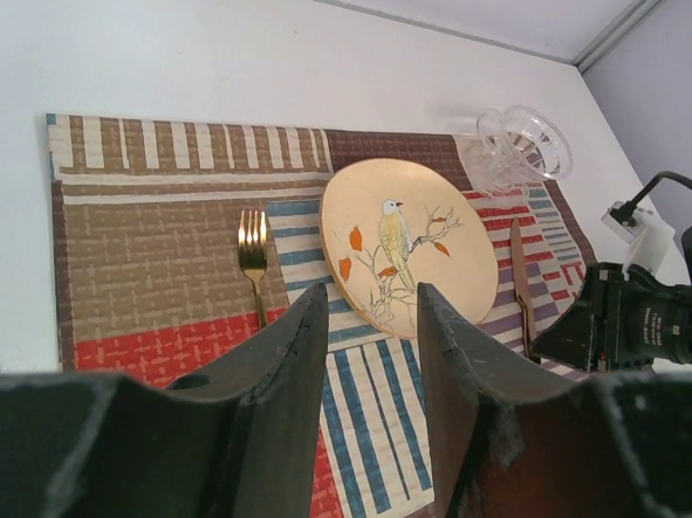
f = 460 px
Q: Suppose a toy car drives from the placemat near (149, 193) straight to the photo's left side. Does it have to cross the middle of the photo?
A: No
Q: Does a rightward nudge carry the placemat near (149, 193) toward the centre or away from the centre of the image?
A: Toward the centre
